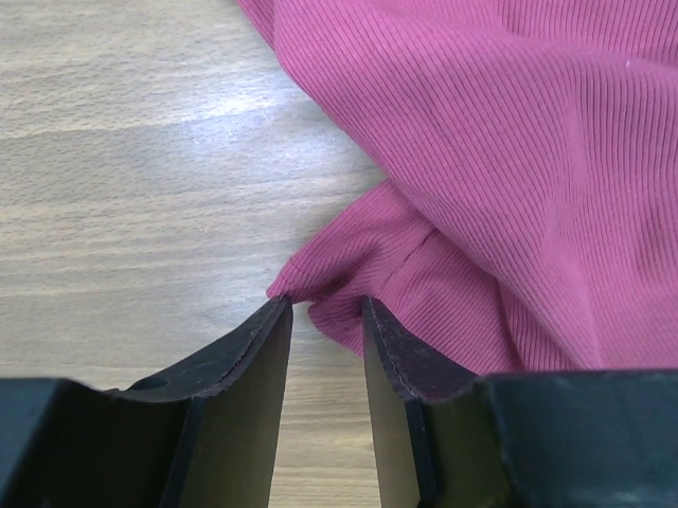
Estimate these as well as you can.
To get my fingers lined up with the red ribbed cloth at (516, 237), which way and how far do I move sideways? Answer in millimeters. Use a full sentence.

Seen from the wrist camera, the red ribbed cloth at (516, 237) is offset from the fingertips by 54 mm right.

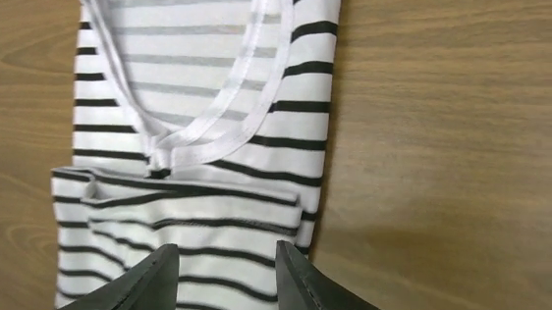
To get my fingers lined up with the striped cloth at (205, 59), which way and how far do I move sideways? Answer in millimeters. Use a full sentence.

Seen from the wrist camera, the striped cloth at (205, 59) is offset from the fingertips by 15 mm left.

